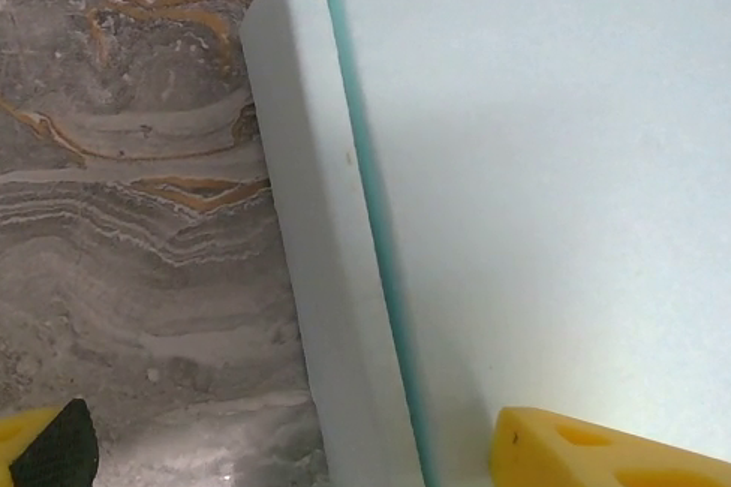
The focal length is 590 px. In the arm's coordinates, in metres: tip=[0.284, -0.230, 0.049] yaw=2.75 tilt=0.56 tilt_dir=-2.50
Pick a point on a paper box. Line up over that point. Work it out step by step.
Paper box: at (543, 189)
Spot straight below the gripper: (237, 386)
Gap right in the image ≈ 0.042 m
Gap up in the image ≈ 0.040 m
Image right, in the arm's axes = (cos(yaw), sin(yaw)) = (cos(2.75), sin(2.75)) = (-0.924, 0.382)
Image up, in the arm's axes = (-sin(yaw), cos(yaw)) = (-0.382, -0.924)
Move = gap right × image right + gap up × image up = 0.042 × (-0.924, 0.382) + 0.040 × (-0.382, -0.924) = (-0.054, -0.021) m
Goal = tip + move = (0.284, -0.230) + (-0.054, -0.021) = (0.230, -0.251) m
Distance to move = √((-0.054)² + (-0.021)²) = 0.058 m
Lined up already (within 0.02 m)? 0.058 ≥ 0.02, so no
